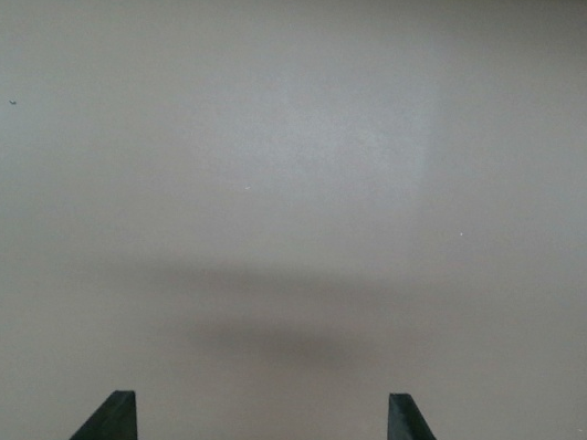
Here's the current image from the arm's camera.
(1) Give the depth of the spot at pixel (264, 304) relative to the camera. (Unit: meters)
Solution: Around 0.550 meters.
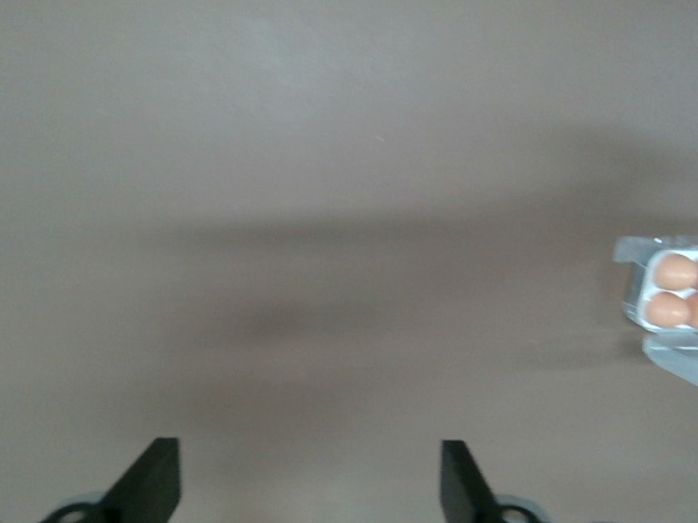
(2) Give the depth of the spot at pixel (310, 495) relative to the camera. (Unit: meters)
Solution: Around 0.607 meters.
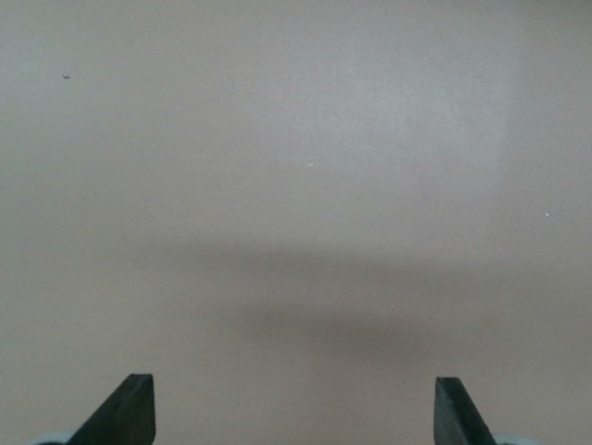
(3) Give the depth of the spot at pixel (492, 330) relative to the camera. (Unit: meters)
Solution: Around 0.547 meters.
